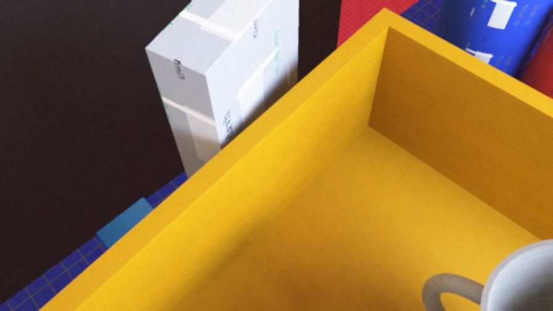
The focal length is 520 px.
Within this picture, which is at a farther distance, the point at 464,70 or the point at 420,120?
the point at 420,120

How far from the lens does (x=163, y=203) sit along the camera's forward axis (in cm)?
28.9

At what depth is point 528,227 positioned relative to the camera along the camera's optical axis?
1.307 ft

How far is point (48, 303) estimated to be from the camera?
0.854 ft

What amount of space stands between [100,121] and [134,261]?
0.480 m

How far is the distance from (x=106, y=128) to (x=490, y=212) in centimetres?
52.6

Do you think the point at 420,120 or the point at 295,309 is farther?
the point at 420,120

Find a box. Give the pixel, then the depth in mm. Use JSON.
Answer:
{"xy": [223, 70], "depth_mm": 278}

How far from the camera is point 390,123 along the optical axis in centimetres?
43.5

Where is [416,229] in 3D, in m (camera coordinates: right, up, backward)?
(0.109, -0.058, -0.404)

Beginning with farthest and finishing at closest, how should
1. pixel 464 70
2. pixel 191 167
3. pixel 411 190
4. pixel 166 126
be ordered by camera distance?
pixel 166 126 > pixel 411 190 > pixel 191 167 > pixel 464 70

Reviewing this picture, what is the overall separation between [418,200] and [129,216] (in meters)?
0.225

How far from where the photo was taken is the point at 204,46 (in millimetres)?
273

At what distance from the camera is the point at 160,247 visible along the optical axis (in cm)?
29.0

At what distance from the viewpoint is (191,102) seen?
0.293 meters

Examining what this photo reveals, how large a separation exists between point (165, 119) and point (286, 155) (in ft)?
1.625

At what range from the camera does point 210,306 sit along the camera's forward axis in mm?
375

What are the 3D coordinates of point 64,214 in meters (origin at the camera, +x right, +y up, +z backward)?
(-0.321, -0.089, -0.787)
